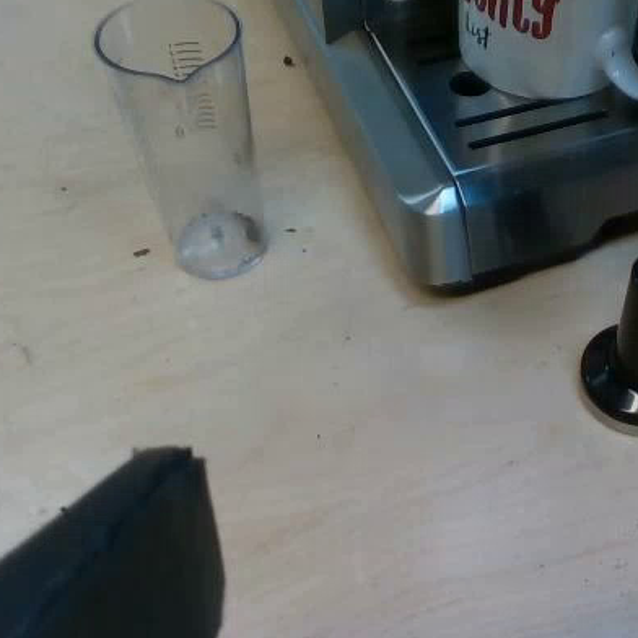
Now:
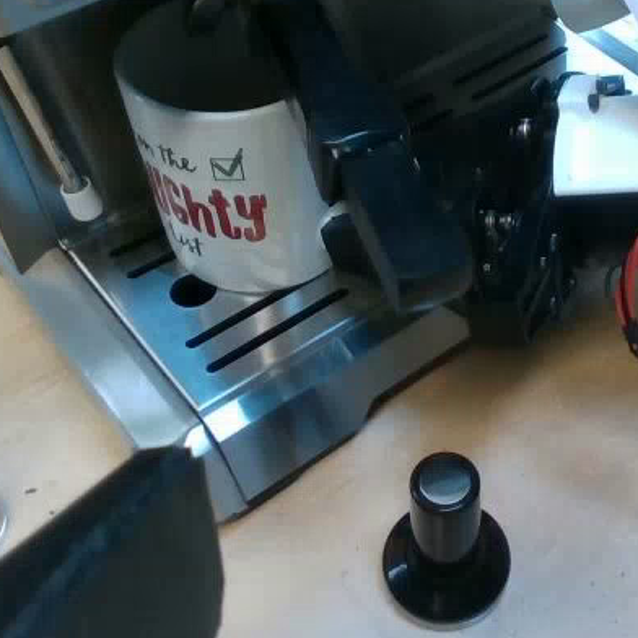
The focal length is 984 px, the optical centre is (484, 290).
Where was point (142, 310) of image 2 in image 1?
[423, 89]
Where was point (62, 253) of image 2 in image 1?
[365, 33]
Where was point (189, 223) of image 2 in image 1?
[485, 10]
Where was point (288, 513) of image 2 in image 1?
[504, 304]
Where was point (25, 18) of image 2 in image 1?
out of view
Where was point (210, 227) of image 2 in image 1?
[503, 15]
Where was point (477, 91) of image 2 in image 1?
out of view
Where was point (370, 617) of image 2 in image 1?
[558, 404]
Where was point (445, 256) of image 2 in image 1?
out of view
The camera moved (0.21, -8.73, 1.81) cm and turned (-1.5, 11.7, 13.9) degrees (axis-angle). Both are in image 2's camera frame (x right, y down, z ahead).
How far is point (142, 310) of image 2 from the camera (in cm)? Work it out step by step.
In image 1: (423, 89)
Lens distortion: small
Without the rotation = (423, 89) rotated by (1.5, -11.7, -13.9) degrees = (164, 100)
Parallax in y = 100 − 310 = -210 px
Pixels from centre = 100 − 290 = -190 px
Depth = (focal length × move down − pixels from centre × move ahead) / parallax = (984 × (-8.73) − (-190) × 1.81) / (-210) = (-8590.32 − (-343.9)) / (-210) = -8246.42 / (-210) = 39.3 cm
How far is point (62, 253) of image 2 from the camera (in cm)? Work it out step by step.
In image 1: (365, 33)
Lens distortion: small
Without the rotation = (365, 33) rotated by (1.5, -11.7, -13.9) degrees = (87, 54)
Parallax in y = 54 − 253 = -199 px
Pixels from centre = 54 − 290 = -236 px
Depth = (focal length × move down − pixels from centre × move ahead) / parallax = (984 × (-8.73) − (-236) × 1.81) / (-199) = (-8590.32 − (-427.16)) / (-199) = -8163.16 / (-199) = 41.0 cm
